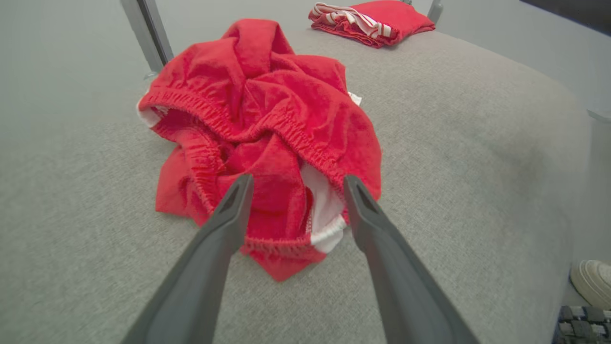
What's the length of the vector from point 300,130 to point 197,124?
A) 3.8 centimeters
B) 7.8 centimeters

B) 7.8 centimeters

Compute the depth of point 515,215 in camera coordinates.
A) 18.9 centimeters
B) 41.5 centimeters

A) 18.9 centimeters

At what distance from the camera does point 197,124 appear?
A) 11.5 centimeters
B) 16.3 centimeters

B) 16.3 centimeters

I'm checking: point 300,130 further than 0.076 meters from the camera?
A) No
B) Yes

B) Yes

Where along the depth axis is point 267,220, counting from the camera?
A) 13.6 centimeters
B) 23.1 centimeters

A) 13.6 centimeters

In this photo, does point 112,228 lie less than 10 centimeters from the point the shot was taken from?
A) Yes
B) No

B) No

